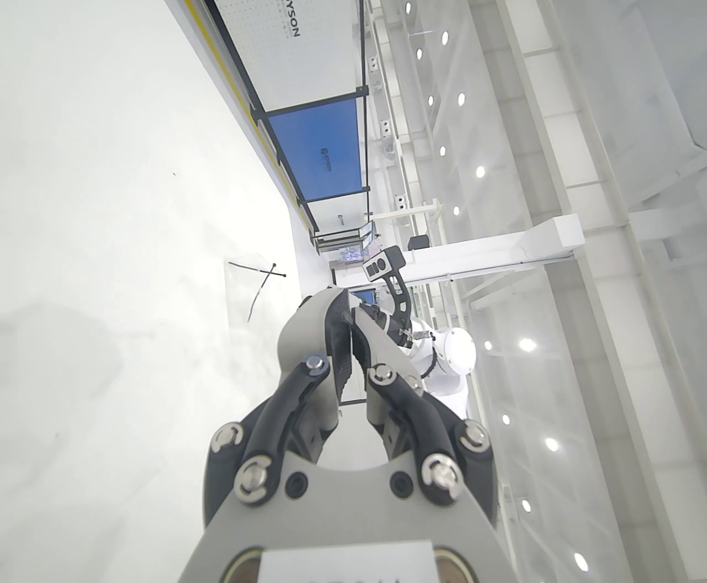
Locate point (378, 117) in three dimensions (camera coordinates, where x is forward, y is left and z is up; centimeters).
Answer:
(427.7, -52.4, 325.4)

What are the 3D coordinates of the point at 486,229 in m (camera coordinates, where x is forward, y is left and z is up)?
(3.705, -2.044, 1.140)

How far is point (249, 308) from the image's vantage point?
1.273 feet

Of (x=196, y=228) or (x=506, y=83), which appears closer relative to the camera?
(x=196, y=228)

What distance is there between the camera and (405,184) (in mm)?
4574

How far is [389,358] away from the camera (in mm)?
99

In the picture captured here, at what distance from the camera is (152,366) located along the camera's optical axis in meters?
0.20

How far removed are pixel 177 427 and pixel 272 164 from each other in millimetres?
2891

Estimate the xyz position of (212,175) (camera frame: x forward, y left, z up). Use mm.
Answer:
(330, 179, 174)

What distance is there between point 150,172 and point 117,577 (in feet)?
0.97

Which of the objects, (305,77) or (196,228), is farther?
(305,77)

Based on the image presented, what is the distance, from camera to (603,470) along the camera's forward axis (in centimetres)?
244.8

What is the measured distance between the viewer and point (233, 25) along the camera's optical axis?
5.055 ft

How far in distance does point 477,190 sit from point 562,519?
448.0cm

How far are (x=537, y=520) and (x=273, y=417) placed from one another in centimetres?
512.0

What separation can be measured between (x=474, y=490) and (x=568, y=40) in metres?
4.19

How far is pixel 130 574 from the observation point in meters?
0.14

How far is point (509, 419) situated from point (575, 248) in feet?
8.65

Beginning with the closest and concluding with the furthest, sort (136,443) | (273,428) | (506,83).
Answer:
(273,428) < (136,443) < (506,83)

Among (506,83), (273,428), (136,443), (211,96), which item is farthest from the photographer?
(506,83)

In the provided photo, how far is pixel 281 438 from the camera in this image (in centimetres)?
7.1

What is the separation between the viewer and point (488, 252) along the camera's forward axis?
2990mm

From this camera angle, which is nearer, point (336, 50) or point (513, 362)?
point (336, 50)
